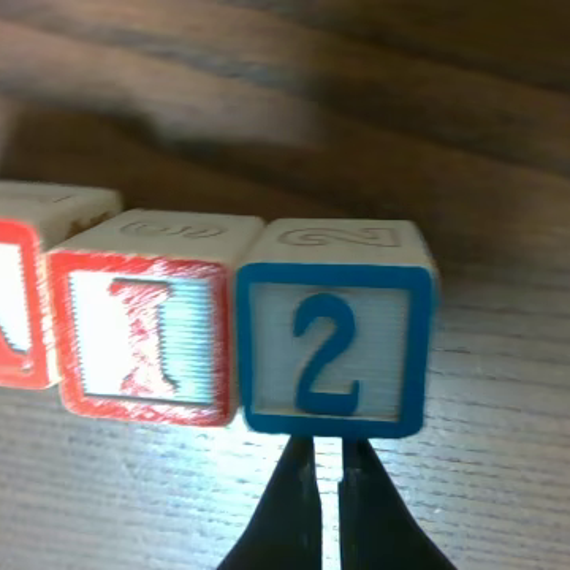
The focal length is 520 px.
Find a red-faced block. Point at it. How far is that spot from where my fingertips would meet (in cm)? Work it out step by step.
Where the fingertips would meet: at (312, 471), depth ~ 9.5 cm
Red-faced block: at (140, 271), depth ~ 7.7 cm
Ahead = object depth - fingertip depth = 7.7 - 9.5 = -1.8 cm
Right of the fingertips ~ -2.6 cm
Down from the fingertips ~ -3.7 cm
Total distance = sqrt(ahead**2 + right**2 + down**2) = sqrt((-1.8)**2 + (-2.6)**2 + (-3.7)**2) = 4.9 cm
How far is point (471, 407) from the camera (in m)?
0.114
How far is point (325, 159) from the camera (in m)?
0.100
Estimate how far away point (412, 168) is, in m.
0.099
